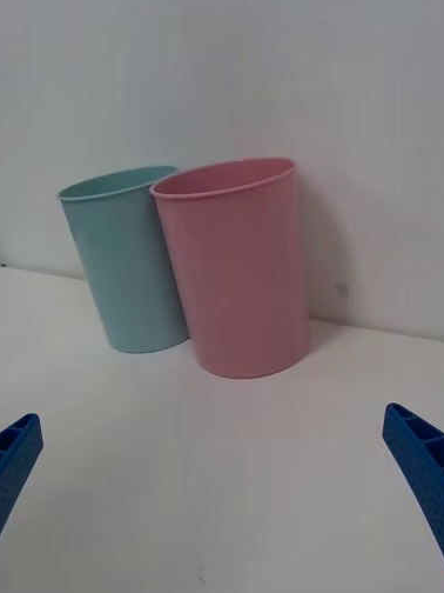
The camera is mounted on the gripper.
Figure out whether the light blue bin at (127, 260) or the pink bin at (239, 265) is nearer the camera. pink bin
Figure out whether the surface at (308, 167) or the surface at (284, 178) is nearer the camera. surface at (284, 178)
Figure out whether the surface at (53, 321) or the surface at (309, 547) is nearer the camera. surface at (309, 547)
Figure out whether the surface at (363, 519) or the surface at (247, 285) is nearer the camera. surface at (363, 519)
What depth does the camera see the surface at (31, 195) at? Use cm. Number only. 91.9
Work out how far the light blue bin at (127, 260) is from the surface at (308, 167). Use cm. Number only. 24.4
